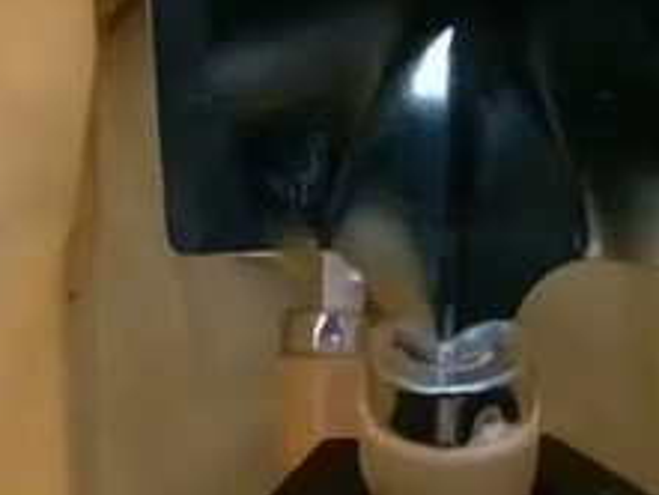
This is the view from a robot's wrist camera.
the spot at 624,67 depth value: 8.4cm
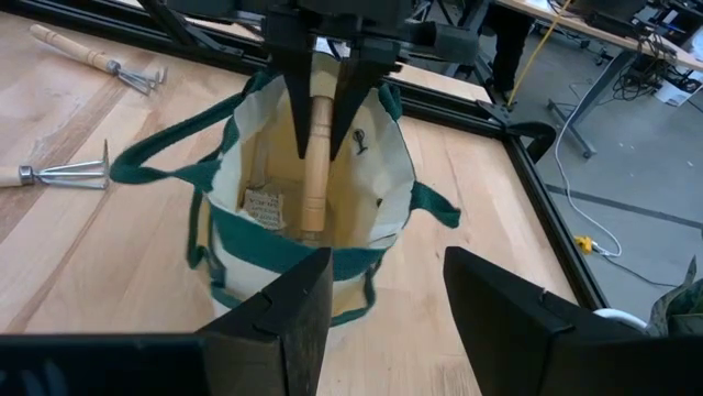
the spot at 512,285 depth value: 7.6cm
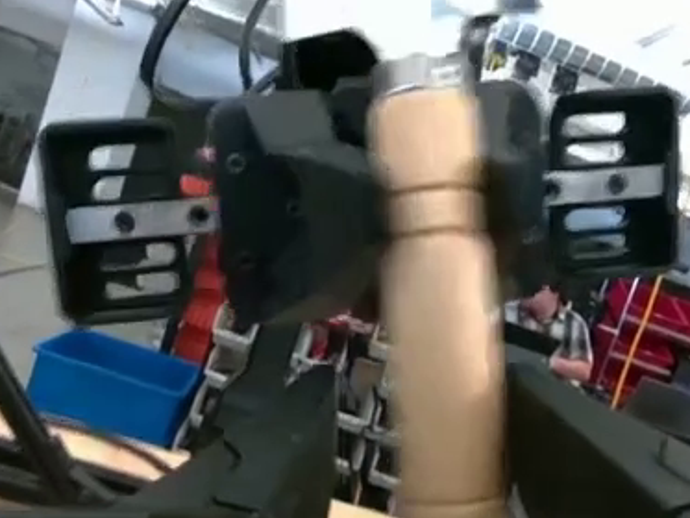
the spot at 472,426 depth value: 9.0cm
